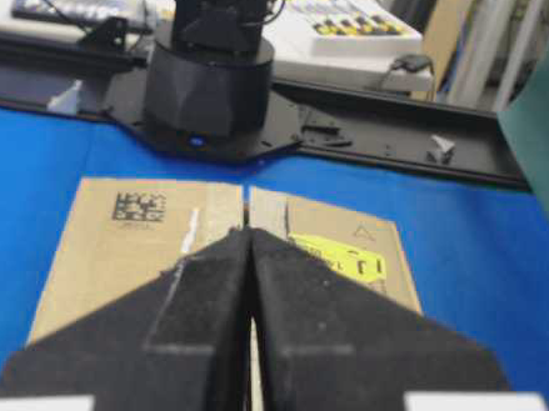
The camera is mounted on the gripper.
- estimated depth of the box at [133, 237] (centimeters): 46.1
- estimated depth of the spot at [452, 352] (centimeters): 9.7
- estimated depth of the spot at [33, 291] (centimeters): 57.1
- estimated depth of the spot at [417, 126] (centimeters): 96.1
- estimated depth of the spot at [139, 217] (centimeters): 47.8
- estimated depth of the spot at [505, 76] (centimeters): 265.1
